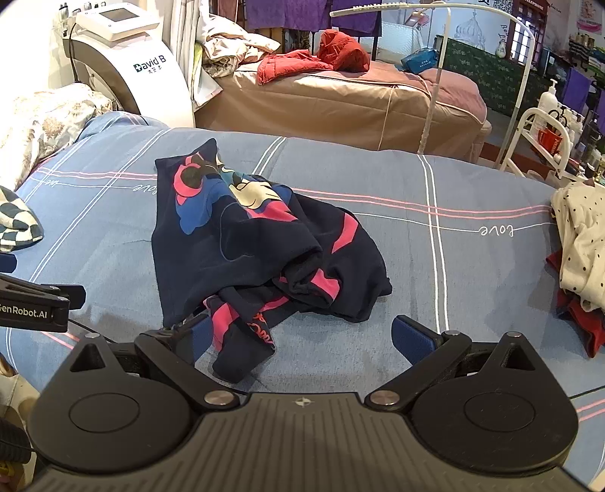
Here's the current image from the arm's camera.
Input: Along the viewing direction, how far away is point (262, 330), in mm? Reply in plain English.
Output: Close to 285 mm.
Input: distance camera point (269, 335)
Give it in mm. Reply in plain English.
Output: Roughly 289 mm.
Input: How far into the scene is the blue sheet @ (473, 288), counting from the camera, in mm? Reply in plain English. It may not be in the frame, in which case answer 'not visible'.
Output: About 345 mm.
